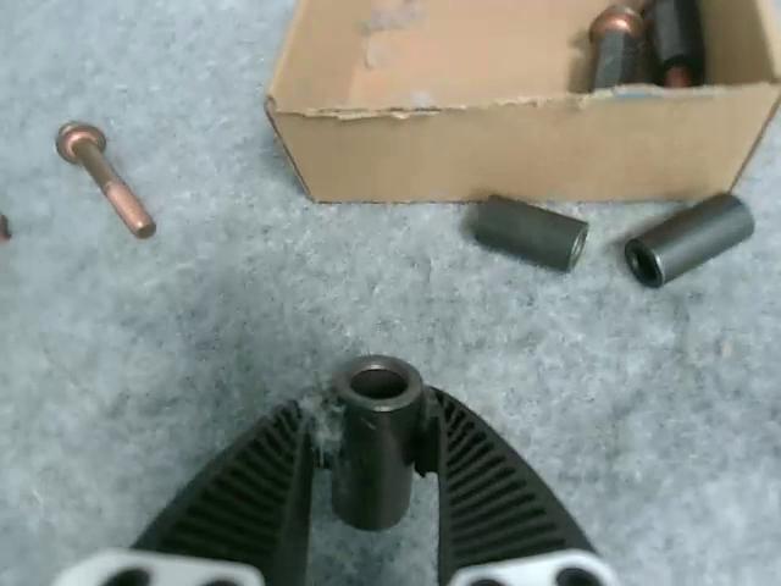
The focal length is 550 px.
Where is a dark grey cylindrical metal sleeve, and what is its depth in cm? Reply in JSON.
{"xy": [720, 222], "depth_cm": 16.9}
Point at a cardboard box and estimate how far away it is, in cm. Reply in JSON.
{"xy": [465, 73], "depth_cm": 24.2}
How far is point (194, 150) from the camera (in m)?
0.25
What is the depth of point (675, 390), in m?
0.16
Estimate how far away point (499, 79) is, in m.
0.24
